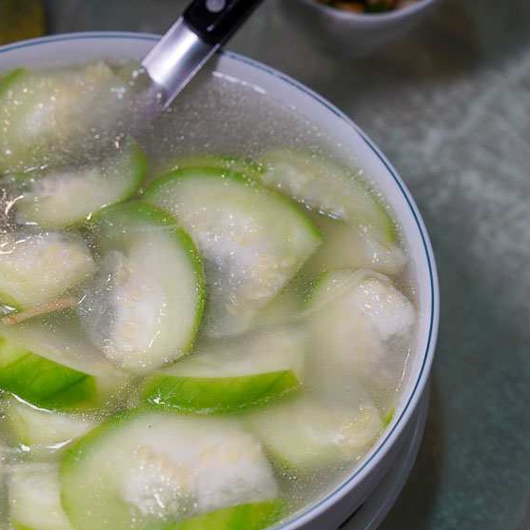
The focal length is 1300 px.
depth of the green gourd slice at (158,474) 40.6 centimeters
